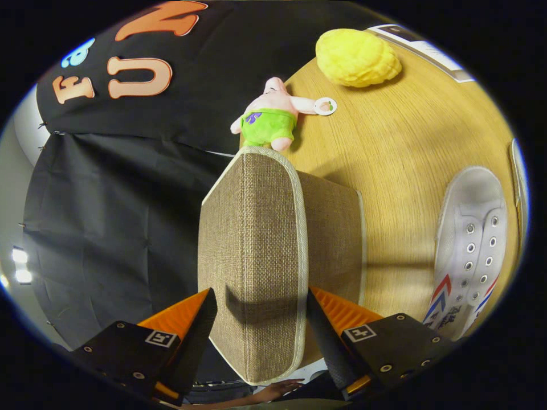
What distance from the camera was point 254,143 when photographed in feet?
1.366

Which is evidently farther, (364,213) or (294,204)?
(364,213)

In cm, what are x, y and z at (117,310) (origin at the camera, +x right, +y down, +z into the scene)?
(-79.0, 62.3, 54.6)

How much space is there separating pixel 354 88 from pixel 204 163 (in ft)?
3.026

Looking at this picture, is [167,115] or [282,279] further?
[167,115]

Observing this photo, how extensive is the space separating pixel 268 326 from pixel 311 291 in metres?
0.044

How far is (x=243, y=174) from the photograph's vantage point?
0.139 meters

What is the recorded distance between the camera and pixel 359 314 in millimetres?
85

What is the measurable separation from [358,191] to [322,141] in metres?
0.149

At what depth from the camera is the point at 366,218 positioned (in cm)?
25.0

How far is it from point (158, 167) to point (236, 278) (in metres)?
1.004

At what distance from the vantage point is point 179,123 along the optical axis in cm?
80.1

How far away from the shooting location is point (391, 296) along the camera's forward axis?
0.187 m

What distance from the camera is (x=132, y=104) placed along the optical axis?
0.574m

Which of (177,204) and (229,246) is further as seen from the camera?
(177,204)

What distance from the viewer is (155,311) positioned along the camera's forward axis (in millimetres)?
674

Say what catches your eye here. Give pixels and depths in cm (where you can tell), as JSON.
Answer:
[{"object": "yellow plush", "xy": [358, 57]}, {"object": "white shoe", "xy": [471, 250]}, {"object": "pink plush toy", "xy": [273, 117], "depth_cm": 35.4}, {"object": "wooden worktop", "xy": [390, 147], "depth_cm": 22.1}, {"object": "storage box lid", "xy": [253, 262], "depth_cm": 11.6}]

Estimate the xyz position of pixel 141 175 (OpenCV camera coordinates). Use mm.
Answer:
(-705, -196, 817)
